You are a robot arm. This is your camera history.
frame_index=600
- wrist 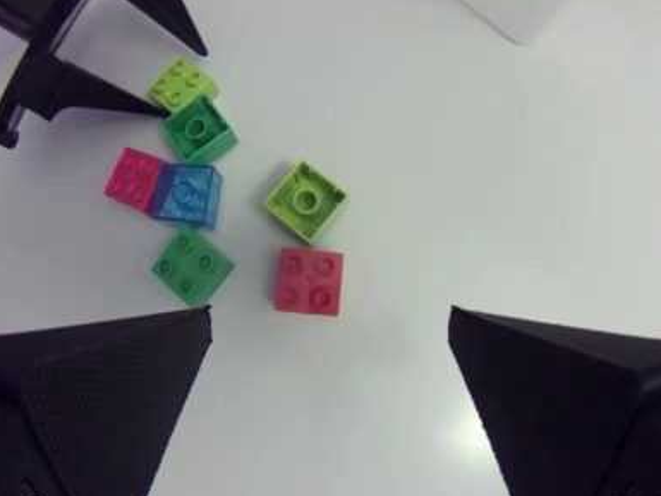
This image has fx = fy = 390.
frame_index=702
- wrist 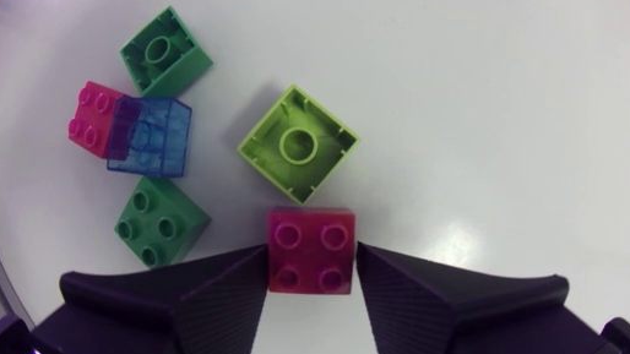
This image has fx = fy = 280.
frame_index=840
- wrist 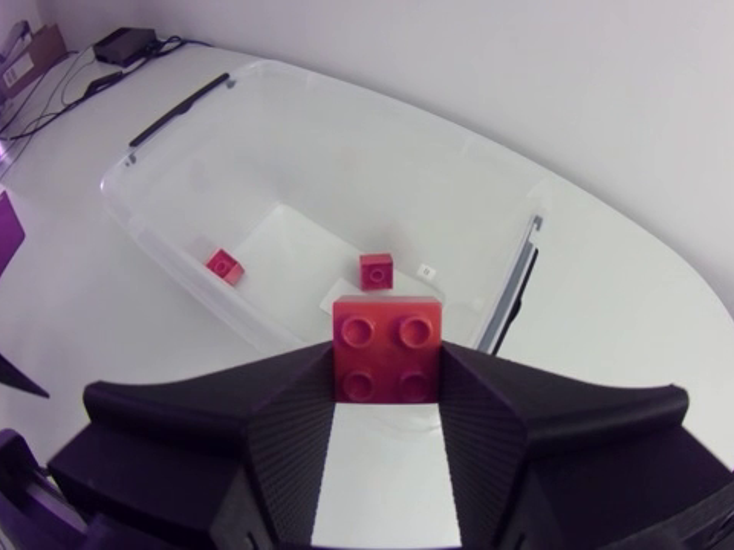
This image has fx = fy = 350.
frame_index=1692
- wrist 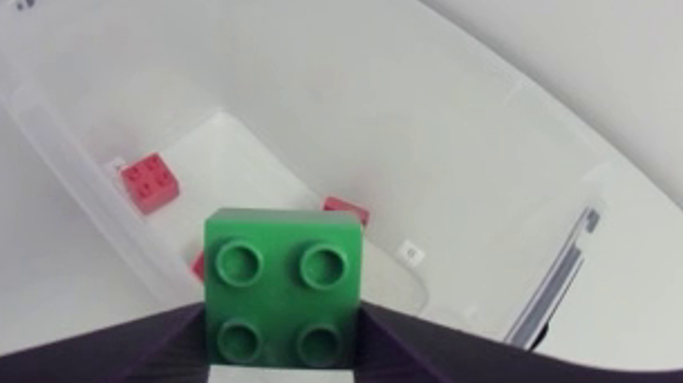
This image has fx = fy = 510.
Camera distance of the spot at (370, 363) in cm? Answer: 8.6 cm
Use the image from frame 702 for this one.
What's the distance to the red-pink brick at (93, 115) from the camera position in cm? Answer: 9.9 cm
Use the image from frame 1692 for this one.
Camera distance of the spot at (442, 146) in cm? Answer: 28.7 cm
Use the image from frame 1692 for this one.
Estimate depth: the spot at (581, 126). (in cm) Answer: 49.8 cm
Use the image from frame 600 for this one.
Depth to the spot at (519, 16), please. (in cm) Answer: 23.7 cm
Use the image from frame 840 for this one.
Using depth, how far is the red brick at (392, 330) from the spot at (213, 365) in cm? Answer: 28.4 cm
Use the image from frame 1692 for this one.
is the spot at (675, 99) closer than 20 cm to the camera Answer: no
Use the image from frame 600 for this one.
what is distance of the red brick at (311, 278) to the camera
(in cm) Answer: 19.1 cm
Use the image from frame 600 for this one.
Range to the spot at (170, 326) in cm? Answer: 7.7 cm
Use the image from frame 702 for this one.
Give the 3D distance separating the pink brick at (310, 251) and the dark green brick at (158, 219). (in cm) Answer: 6.6 cm
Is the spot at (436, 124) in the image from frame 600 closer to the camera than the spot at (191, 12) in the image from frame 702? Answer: no
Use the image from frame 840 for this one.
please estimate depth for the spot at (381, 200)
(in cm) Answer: 36.9 cm
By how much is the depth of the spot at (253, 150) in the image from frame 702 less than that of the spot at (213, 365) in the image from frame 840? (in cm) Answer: 21.6 cm
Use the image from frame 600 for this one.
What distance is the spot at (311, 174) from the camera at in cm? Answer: 20.0 cm
